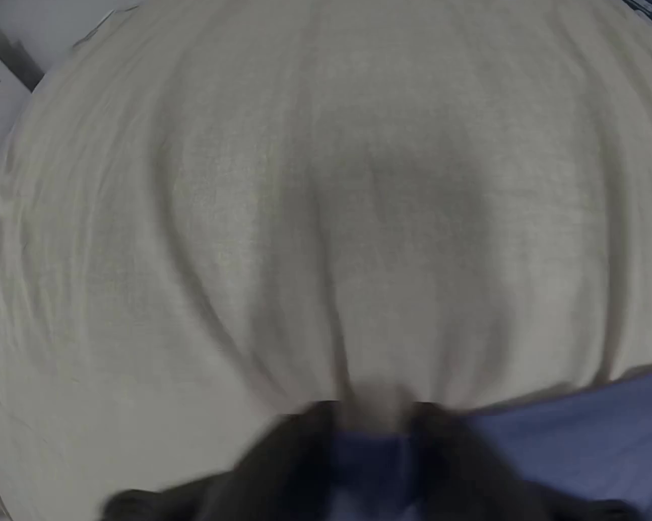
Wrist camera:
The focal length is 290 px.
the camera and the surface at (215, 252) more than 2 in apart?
yes
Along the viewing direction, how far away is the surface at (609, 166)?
I'd say 0.106 m.
